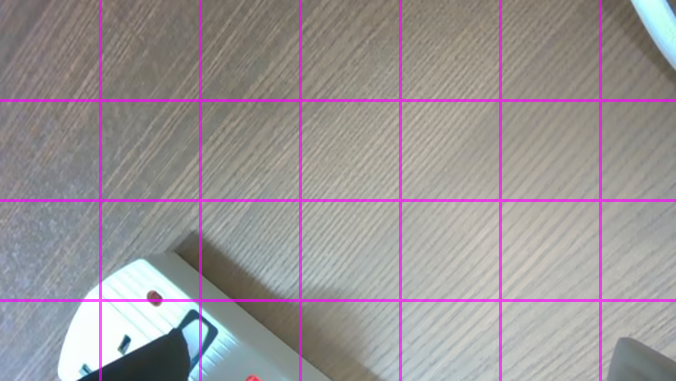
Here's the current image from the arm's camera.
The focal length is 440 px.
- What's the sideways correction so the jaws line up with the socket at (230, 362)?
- 2.5 inches to the left
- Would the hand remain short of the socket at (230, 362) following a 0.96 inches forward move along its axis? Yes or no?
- yes
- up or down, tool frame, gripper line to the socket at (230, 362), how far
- 2.0 inches down
